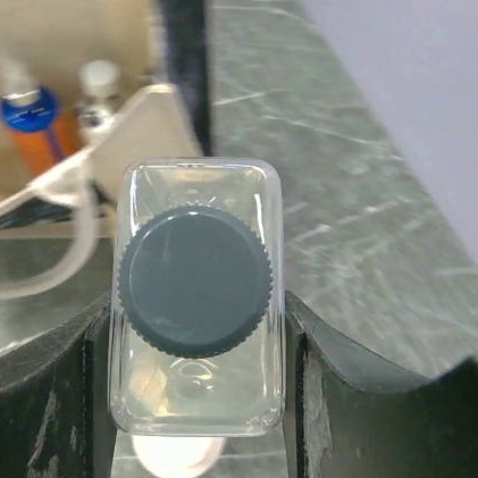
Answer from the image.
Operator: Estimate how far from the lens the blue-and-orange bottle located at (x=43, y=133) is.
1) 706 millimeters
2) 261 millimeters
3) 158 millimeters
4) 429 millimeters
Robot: 4
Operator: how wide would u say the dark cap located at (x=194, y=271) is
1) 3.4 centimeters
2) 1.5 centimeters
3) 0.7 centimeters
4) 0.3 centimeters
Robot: 1
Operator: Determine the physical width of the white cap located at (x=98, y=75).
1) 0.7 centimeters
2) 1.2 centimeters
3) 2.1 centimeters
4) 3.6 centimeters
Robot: 4
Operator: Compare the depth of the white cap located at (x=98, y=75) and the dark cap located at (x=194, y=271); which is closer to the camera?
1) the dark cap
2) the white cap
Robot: 1
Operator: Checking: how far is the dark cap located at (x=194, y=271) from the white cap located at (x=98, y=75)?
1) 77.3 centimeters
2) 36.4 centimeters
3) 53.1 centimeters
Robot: 2
